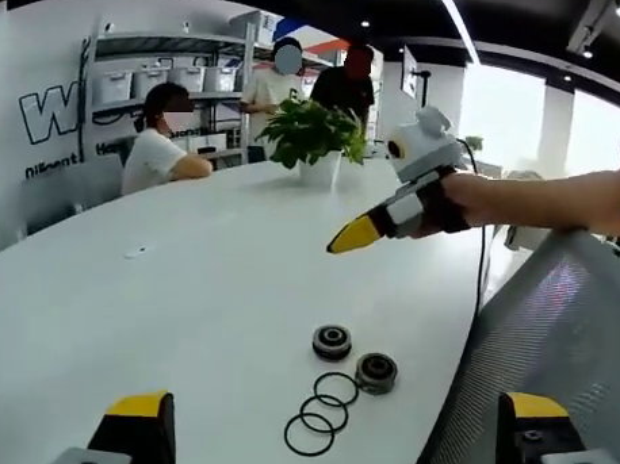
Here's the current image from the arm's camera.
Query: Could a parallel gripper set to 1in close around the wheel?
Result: nope
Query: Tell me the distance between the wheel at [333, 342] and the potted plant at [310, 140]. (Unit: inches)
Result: about 29.8in
